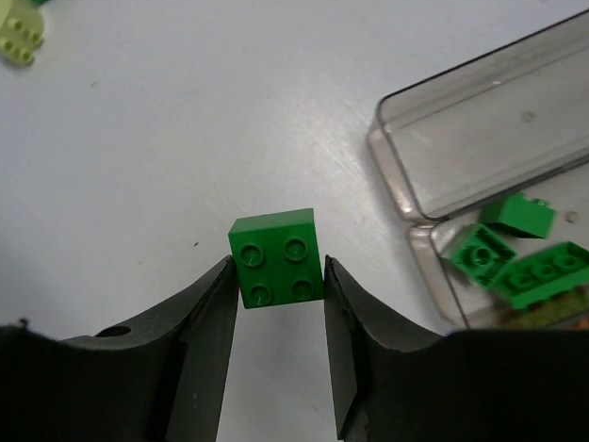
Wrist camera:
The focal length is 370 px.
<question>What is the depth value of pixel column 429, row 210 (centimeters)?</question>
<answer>26.8 centimeters.</answer>
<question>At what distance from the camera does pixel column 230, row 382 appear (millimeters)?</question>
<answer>275 millimeters.</answer>
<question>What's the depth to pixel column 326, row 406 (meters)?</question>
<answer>0.270 meters.</answer>
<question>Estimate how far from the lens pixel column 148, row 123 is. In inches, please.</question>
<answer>11.3 inches.</answer>
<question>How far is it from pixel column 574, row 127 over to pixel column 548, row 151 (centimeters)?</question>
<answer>2.5 centimeters.</answer>
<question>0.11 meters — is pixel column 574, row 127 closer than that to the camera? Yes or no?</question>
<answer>No.</answer>
